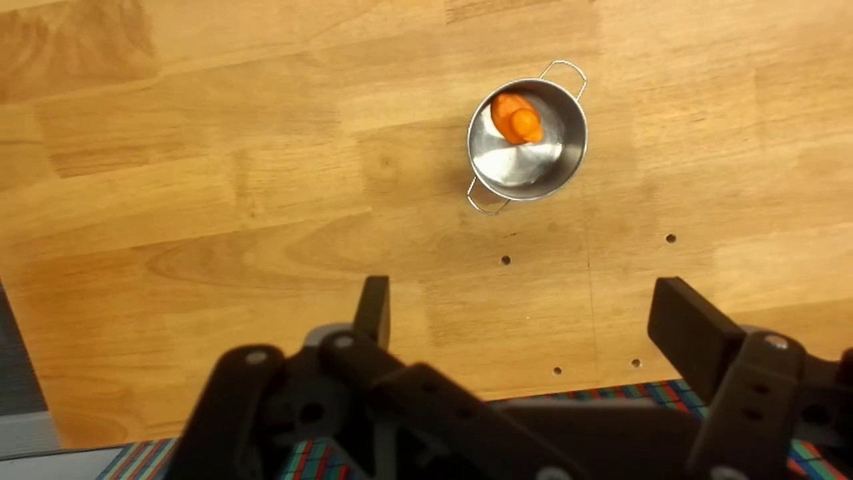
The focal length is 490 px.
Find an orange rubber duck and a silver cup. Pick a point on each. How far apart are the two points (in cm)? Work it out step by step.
Orange rubber duck: pixel (515, 121), depth: about 41.8 cm
Silver cup: pixel (570, 137), depth: about 42.7 cm
Offset across the image: about 5.1 cm
Depth offset = 42.7 - 41.8 = 0.9 cm
Straight-line distance = sqrt(offset across the image^2 + depth offset^2) = sqrt(5.1^2 + 0.9^2) = 5.2 cm
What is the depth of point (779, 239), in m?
0.47
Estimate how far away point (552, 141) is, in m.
0.45
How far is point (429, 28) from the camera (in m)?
0.43
